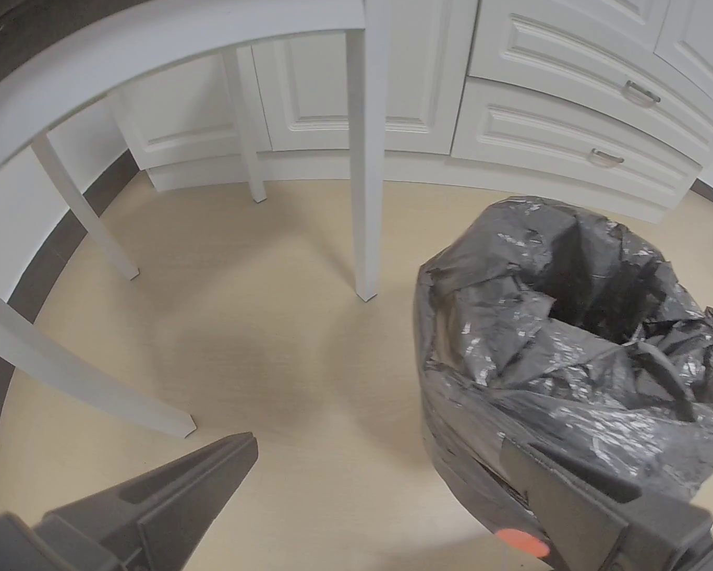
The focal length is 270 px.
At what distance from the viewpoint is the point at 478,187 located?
62.7 cm

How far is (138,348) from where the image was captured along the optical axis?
382 mm

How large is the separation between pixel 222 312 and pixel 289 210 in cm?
27.0

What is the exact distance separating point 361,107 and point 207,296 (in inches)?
15.38

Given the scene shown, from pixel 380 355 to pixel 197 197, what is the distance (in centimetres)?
62.3

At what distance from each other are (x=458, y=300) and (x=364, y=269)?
0.237 m

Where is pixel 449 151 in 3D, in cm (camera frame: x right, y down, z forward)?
(20.2, -30.1, 55.2)

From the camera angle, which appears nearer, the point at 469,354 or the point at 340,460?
the point at 469,354

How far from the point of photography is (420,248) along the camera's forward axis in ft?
1.631

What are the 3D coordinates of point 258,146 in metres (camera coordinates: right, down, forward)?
(-0.224, -0.317, 0.571)

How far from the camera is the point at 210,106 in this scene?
49.0 cm

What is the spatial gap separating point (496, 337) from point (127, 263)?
0.638 metres

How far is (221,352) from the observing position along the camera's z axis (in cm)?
37.9

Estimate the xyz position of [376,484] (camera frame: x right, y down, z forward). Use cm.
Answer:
(2.1, 23.2, 26.7)

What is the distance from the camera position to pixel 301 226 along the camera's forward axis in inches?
21.41

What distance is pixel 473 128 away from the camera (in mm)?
501

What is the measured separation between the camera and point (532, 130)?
0.476m

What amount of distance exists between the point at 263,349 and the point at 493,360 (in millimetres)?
341

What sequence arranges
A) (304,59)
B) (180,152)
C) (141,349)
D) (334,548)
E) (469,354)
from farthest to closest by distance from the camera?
(180,152)
(304,59)
(141,349)
(334,548)
(469,354)

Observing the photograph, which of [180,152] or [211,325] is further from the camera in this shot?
[180,152]

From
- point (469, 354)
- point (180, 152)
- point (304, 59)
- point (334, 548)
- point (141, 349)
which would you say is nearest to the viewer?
point (469, 354)

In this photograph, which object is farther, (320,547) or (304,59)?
(304,59)

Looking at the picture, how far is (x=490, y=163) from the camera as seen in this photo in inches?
22.31
